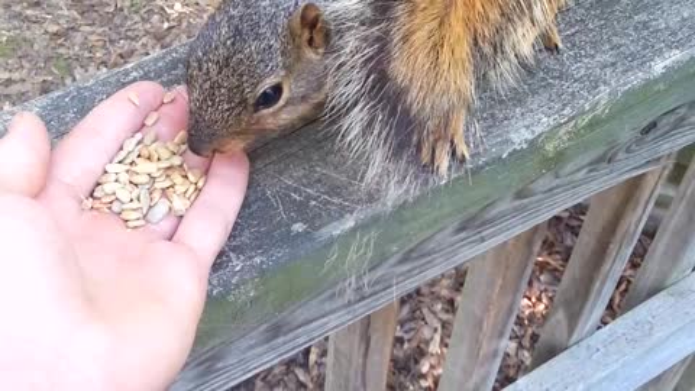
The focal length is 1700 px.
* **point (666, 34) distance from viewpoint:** 37 inches
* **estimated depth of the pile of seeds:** 34 inches
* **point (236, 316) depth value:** 32 inches
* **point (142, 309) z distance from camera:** 32 inches
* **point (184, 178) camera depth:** 35 inches
